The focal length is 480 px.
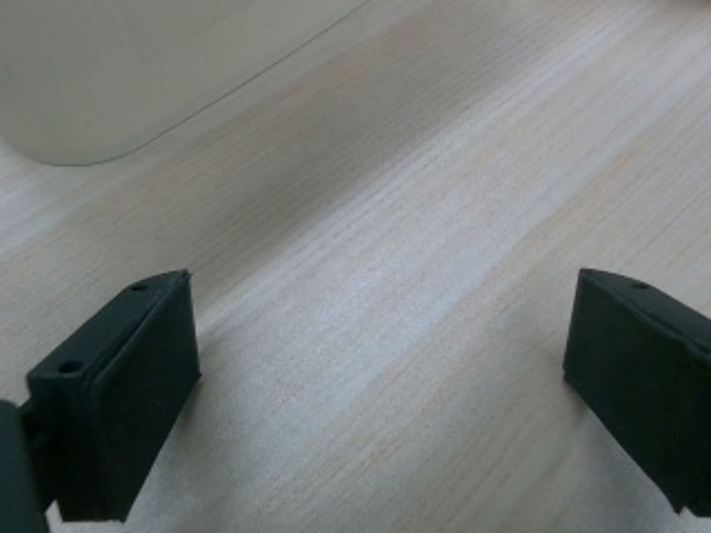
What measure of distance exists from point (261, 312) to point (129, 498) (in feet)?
0.168

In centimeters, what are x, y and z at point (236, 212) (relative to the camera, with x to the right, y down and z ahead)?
(-3.1, -1.4, 12.3)

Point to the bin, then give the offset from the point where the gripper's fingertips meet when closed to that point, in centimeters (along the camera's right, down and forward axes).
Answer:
(74, 76), offset (-7.0, -5.0, -0.8)

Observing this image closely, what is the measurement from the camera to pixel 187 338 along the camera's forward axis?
85 millimetres

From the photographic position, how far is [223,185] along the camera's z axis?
127mm

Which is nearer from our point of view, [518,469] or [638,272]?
[518,469]

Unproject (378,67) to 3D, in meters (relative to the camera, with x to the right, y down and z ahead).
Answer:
(0.007, -0.063, 0.152)

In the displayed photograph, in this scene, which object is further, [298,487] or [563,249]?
[563,249]

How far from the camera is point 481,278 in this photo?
117mm

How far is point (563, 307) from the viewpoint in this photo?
0.114 m

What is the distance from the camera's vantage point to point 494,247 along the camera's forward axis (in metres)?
0.121

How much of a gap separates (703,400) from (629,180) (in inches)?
3.45

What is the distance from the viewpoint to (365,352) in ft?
0.350

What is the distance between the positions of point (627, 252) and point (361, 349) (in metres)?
0.072

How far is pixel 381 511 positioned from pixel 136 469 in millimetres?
47

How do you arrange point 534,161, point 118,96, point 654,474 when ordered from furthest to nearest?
1. point 534,161
2. point 118,96
3. point 654,474

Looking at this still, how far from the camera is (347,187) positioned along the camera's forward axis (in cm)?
12.8

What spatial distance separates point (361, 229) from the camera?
0.122m
